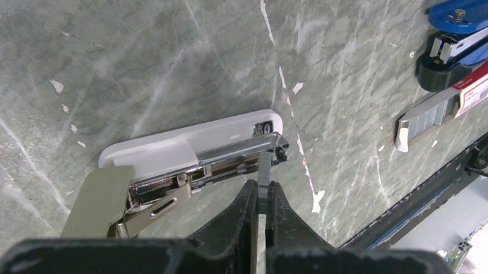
1. From this vantage point, how far off is the stapler at (159, 167)?
about 0.147 m
2. What is the real-world size of the stapler at (159, 167) at its longest?
about 0.119 m
